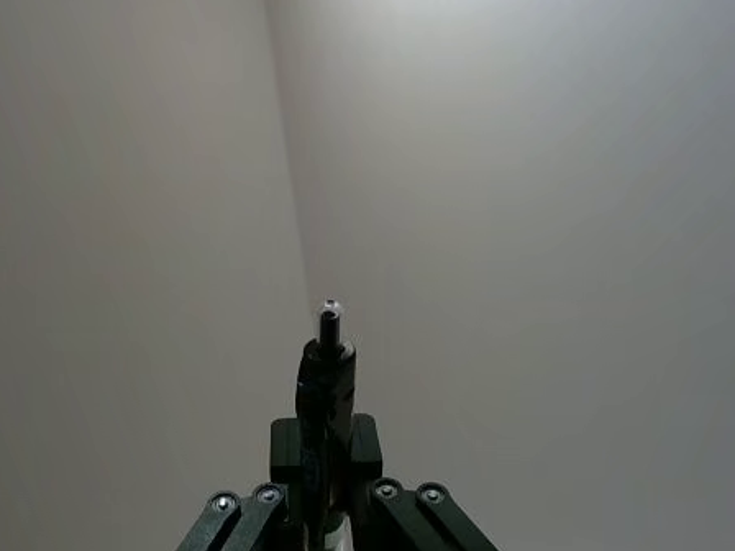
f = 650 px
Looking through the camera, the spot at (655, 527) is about 57.8 centimetres away.
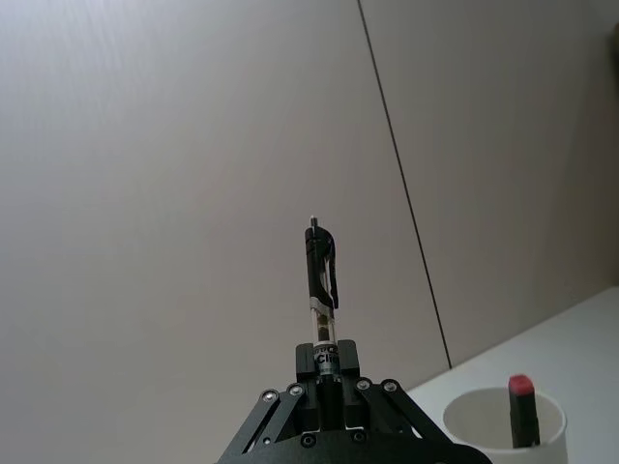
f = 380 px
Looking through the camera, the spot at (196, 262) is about 46.3 centimetres away.
